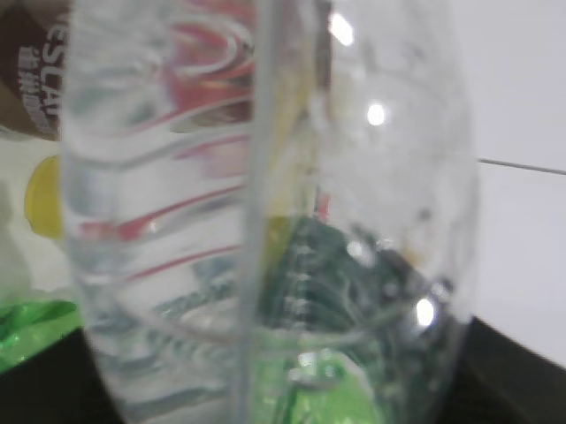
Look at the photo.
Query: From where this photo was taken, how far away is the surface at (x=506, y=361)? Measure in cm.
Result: 7.0
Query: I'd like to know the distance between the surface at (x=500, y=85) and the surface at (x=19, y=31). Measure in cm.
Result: 31.3
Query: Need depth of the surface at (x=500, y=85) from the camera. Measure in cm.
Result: 33.0
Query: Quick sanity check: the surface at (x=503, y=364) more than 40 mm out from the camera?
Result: yes
